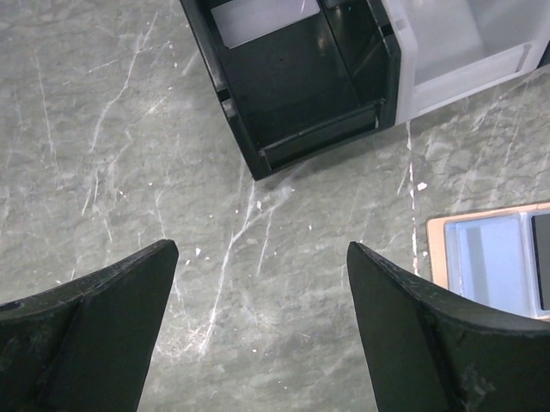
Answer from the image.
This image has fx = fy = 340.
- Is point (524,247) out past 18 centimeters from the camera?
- yes
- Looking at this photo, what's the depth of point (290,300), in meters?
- around 0.299 meters
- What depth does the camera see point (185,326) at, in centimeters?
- around 29.8 centimeters
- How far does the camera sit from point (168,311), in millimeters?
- around 297 millimeters
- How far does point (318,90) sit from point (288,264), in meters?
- around 0.153 meters
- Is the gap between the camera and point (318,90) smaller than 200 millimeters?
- no
